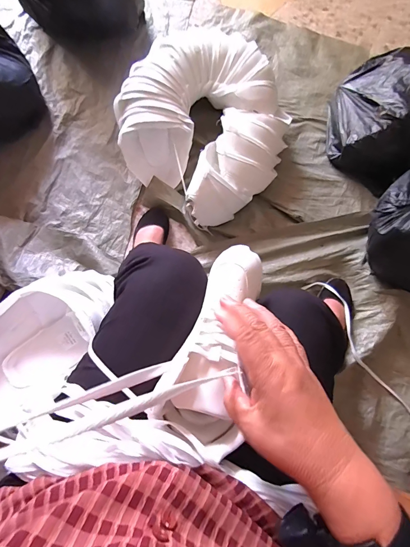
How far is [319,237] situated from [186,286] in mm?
629

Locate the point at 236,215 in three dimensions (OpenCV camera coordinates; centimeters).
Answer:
(9.0, -16.6, 91.5)

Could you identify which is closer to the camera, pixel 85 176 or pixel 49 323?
pixel 49 323

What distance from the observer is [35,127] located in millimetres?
986

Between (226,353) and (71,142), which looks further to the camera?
(71,142)

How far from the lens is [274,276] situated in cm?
85.4

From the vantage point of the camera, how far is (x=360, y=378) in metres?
0.790

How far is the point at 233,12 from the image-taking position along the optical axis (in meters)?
1.144

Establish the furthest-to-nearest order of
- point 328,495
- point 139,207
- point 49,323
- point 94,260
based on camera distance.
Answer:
point 139,207 → point 94,260 → point 49,323 → point 328,495

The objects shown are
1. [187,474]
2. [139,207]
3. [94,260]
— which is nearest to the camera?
[187,474]

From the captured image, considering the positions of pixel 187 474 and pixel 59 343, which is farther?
pixel 59 343

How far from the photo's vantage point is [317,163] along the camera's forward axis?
975 millimetres

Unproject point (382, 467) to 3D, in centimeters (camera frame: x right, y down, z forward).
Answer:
(42.1, 46.1, 75.6)

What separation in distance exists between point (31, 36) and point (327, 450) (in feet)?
4.786

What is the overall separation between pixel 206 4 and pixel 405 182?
38.76 inches

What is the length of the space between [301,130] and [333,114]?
10.0 cm

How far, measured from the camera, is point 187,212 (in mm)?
883

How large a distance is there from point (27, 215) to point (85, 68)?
1.859 feet

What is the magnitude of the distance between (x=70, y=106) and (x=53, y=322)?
0.799 meters

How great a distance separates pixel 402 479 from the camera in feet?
2.586

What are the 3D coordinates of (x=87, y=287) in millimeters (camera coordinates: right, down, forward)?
(-213, 25, 580)

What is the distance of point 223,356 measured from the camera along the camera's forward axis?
0.332m

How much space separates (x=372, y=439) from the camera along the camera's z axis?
76.5 cm
